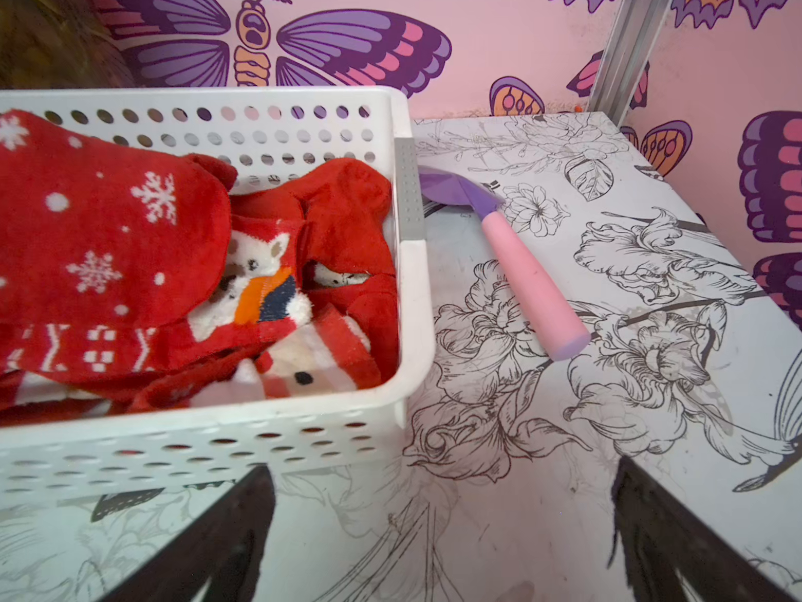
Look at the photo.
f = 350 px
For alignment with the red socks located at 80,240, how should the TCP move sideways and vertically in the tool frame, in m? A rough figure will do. left: 0.15 m, up: 0.04 m
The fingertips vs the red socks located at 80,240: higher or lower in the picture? lower
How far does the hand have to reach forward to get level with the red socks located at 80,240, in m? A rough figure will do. approximately 0.07 m
